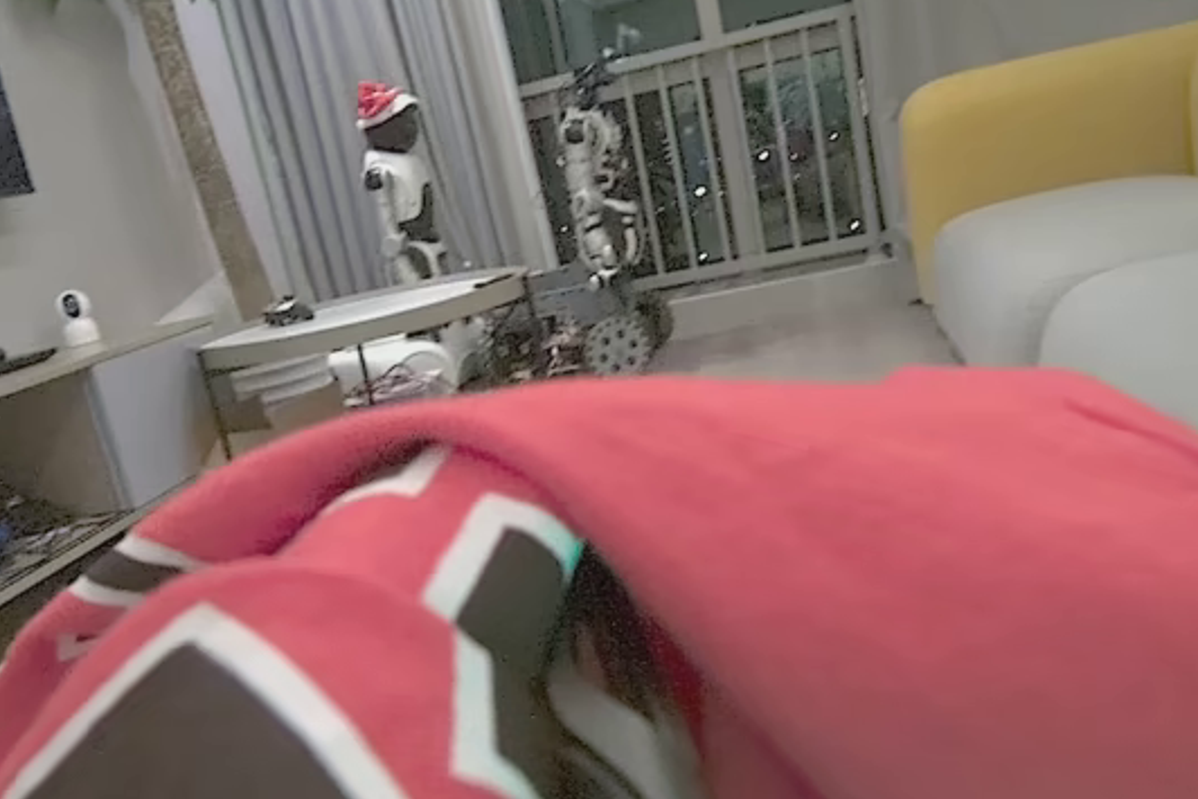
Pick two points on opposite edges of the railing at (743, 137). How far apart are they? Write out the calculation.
Physical span ≈ 80.2 cm
Edges: (724, 39), (769, 269)
Span in the image = √((769 - 724)² + (269 - 39)²) = 234 px
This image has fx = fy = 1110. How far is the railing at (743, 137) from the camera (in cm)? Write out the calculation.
Distance from the camera = focal length · physical span / span in the image = 1110 · 80.2 / 234 = 380.4 cm
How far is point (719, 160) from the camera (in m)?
3.859
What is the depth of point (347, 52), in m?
3.781
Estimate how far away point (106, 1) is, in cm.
309.7
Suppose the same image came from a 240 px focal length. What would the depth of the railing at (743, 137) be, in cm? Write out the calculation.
Distance from the camera = focal length · physical span / span in the image = 240 · 80.2 / 234 = 82.3 cm
